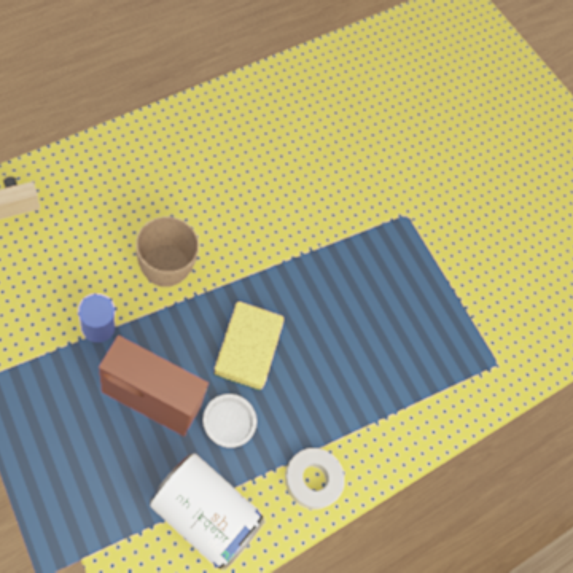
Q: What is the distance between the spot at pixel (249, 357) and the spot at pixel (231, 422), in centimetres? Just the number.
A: 8.1
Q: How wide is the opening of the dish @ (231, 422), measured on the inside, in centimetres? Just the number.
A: 5.5
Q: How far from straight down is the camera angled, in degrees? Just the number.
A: 26
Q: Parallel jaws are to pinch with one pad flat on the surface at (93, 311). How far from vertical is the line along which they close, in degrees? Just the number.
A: 0
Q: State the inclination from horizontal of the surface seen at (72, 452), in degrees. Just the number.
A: 0
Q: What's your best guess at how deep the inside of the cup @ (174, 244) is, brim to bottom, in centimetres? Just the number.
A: 6.0
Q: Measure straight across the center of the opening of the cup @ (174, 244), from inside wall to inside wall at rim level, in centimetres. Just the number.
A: 7.3
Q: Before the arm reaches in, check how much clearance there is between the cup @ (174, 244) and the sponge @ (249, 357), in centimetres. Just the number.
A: 7.0
